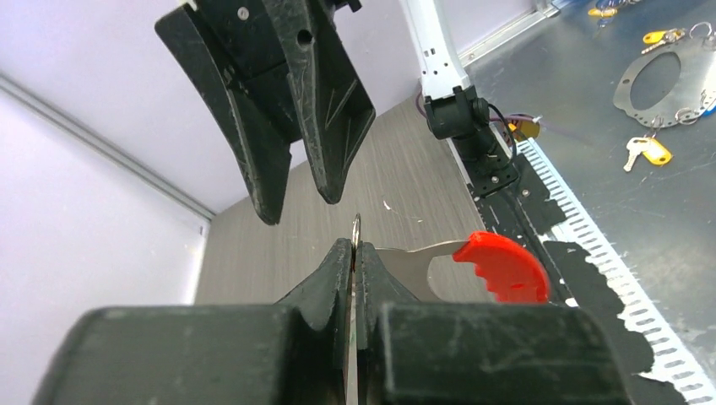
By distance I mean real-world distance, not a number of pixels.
Measured point to point, the spot at <260, 16> and the spot at <642, 81> are 60.1 centimetres apart.
From the lens, the spot at <260, 16> is about 19.1 centimetres away.
The spot at <642, 81> is at a depth of 54.3 centimetres.
In camera coordinates, the spot at <612, 308> has a depth of 41.0 centimetres.
The picture puts the spot at <298, 386> at a depth of 4.6 centimetres.
The distance from the spot at <501, 58> to the spot at <204, 229> is 89.3 centimetres.
